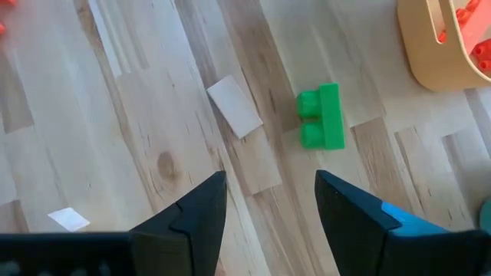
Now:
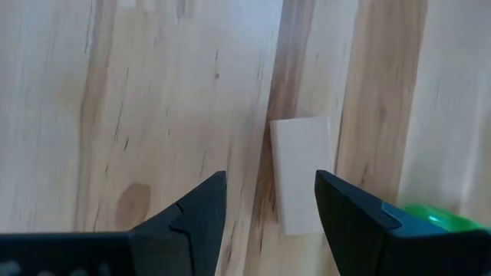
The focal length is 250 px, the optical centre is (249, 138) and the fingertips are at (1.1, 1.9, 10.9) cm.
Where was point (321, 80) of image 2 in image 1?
[223, 59]
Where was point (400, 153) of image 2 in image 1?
[284, 74]
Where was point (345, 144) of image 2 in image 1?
[252, 83]
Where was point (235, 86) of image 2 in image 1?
[184, 83]
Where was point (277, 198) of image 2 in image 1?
[229, 125]
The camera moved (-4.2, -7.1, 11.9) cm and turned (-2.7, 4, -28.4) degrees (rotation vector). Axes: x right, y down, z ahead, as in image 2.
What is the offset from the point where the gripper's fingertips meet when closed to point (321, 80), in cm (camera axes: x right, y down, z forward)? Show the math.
Same point in image 1: (223, 59)
Lens distortion: small
Corrected for the turn = (223, 59) rotated by (2.7, -4, 28.4) degrees = (250, 39)
Parallax in x = 250 - 321 = -71 px
Pixels from centre = 250 - 249 = 1 px
Depth = (focal length * move right - pixels from centre * move ahead) / parallax = (250 * (-4.2) - 1 * 11.9) / (-71) = (-1050 - 11.9) / (-71) = -1061.9 / (-71) = 15.0 cm
Right of the camera = (x - centre x) * depth / focal length = (321 - 249) * 15.0 / 250 = 4.3 cm
Down from the camera = (y - centre y) * depth / focal length = (80 - 138) * 15.0 / 250 = -3.5 cm
From the fingertips = (right, down, depth) - fingertips = (4.3, -3.5, 15.0) - (1.1, 1.9, 10.9) = (3.2, -5.4, 4.1) cm
Between the fingers? no
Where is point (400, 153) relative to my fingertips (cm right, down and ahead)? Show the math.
Same point in image 1: (284, 74)
Lens distortion: small
Corrected for the turn = (284, 74) rotated by (2.7, -4, 28.4) degrees = (296, 83)
Parallax in x = 296 - 400 = -104 px
Pixels from centre = 296 - 249 = 47 px
Depth = (focal length * move right - pixels from centre * move ahead) / parallax = (250 * (-4.2) - 47 * 11.9) / (-104) = (-1050 - 559.3) / (-104) = -1609.3 / (-104) = 15.5 cm
Right of the camera = (x - centre x) * depth / focal length = (400 - 249) * 15.5 / 250 = 9.4 cm
Down from the camera = (y - centre y) * depth / focal length = (153 - 138) * 15.5 / 250 = 0.9 cm
From the fingertips = (right, down, depth) - fingertips = (9.4, 0.9, 15.5) - (1.1, 1.9, 10.9) = (8.3, -1.0, 4.6) cm
Between the fingers? no
